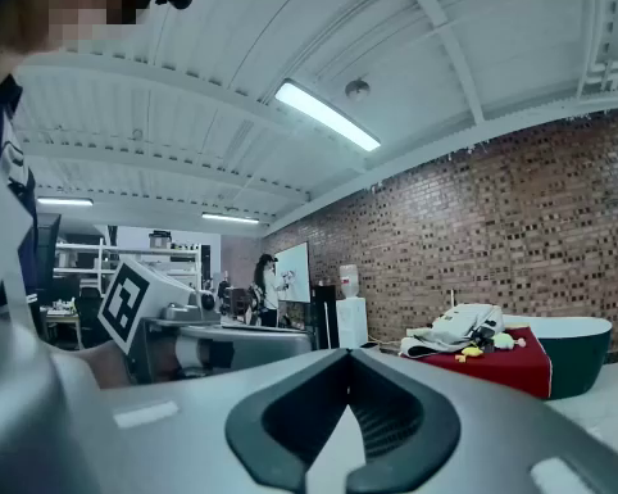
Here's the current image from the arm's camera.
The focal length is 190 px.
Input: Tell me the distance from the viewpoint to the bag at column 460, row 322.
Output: 0.73 m
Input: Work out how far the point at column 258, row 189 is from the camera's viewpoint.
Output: 3.63 m
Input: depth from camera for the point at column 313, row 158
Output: 2.94 m
